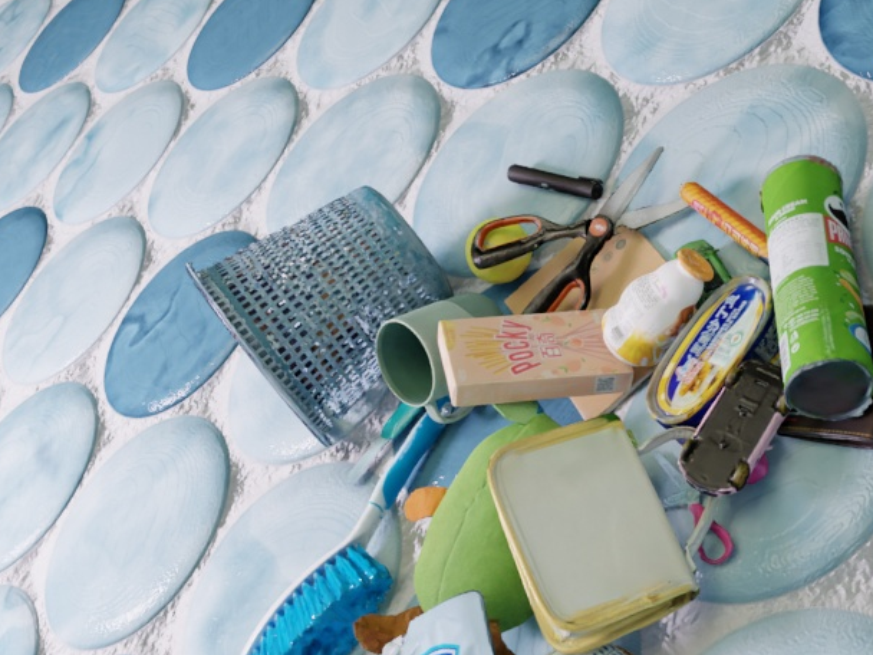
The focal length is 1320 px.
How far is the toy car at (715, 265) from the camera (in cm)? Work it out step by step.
Edge pixels: (691, 241), (708, 299)
True span across the view ≈ 5.3 cm
Span in the image = sqrt((708 - 691)^2 + (299 - 241)^2) = 60 px
Distance = focal length * true span / span in the image = 1320 * 5.3 / 60 = 116.6 cm
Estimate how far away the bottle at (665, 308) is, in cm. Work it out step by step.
Edge pixels: (697, 250), (616, 357)
True span across the view ≈ 11.3 cm
Span in the image = sqrt((697 - 616)^2 + (357 - 250)^2) = 134 px
Distance = focal length * true span / span in the image = 1320 * 11.3 / 134 = 111.3 cm
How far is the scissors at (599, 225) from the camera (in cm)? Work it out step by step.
Edge pixels: (492, 283), (682, 202)
True span across the view ≈ 19.3 cm
Span in the image = sqrt((682 - 492)^2 + (283 - 202)^2) = 207 px
Distance = focal length * true span / span in the image = 1320 * 19.3 / 207 = 123.1 cm
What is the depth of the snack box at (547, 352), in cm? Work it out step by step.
Edge pixels: (444, 375), (632, 367)
True span across the view ≈ 16.3 cm
Span in the image = sqrt((632 - 444)^2 + (375 - 367)^2) = 188 px
Distance = focal length * true span / span in the image = 1320 * 16.3 / 188 = 114.4 cm
